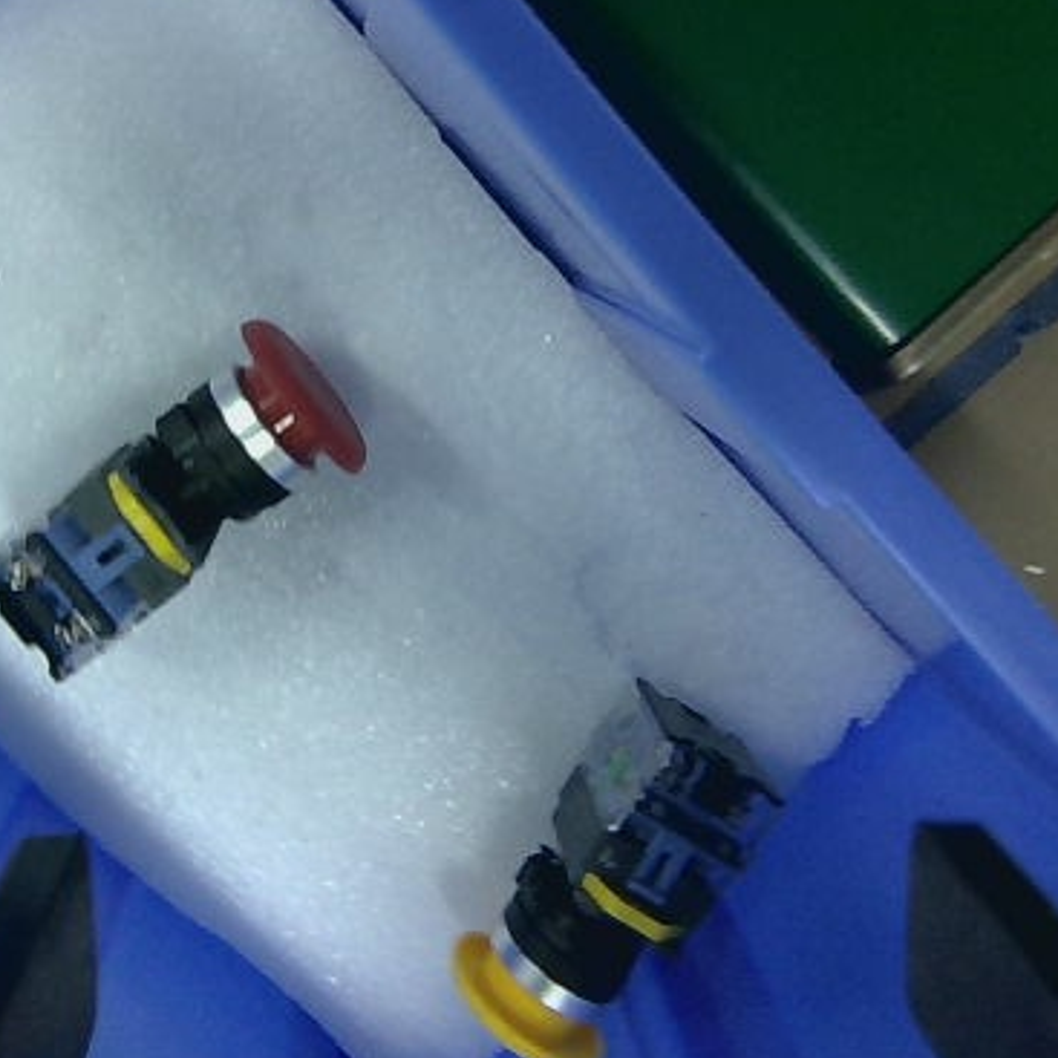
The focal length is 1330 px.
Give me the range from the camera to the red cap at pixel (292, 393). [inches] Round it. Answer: 10
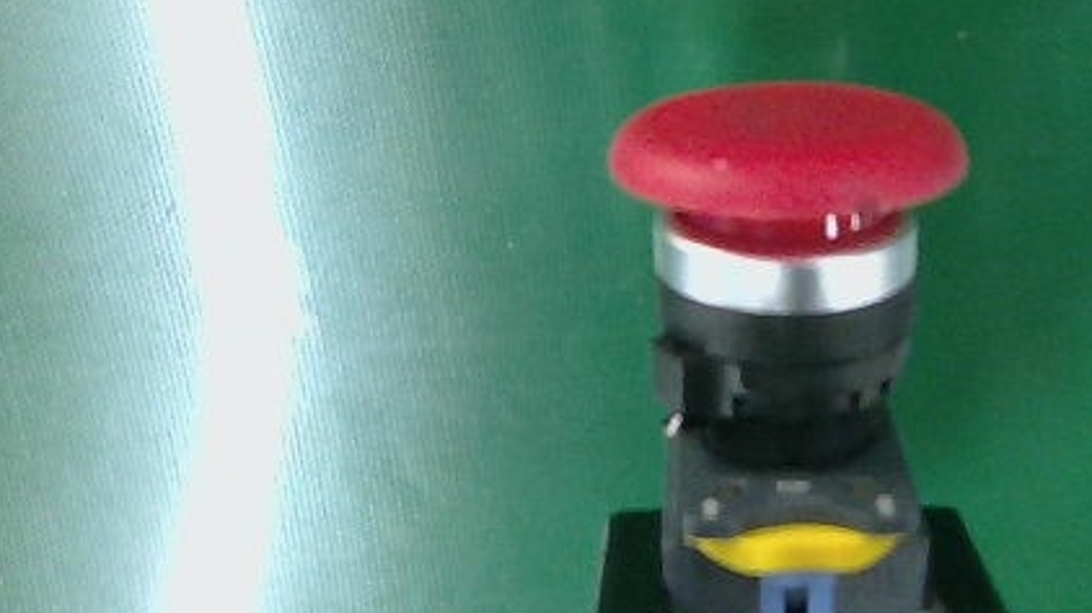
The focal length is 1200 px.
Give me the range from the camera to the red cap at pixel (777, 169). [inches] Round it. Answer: 5
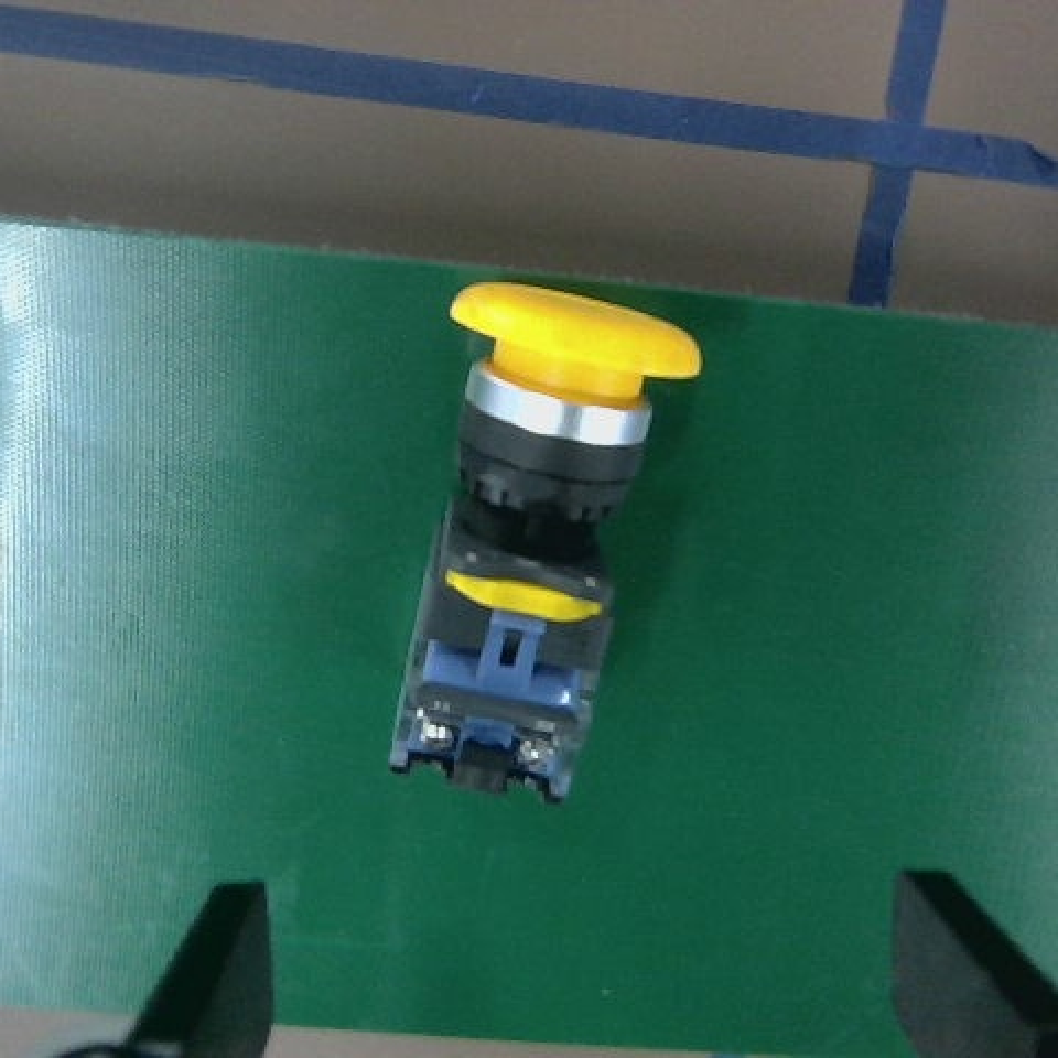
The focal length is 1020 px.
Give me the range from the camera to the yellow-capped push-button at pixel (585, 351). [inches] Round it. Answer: 6
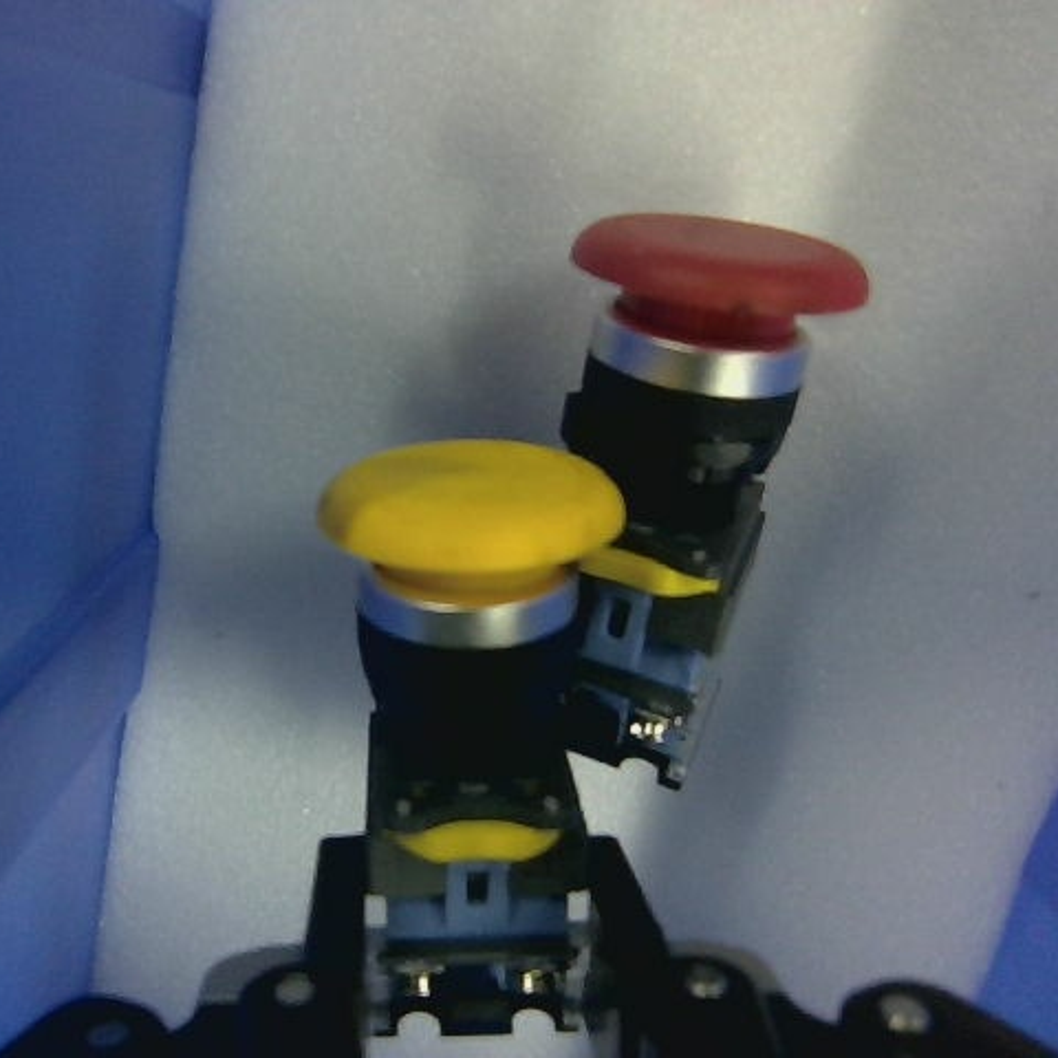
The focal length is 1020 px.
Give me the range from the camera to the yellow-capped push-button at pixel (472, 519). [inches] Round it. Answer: 5
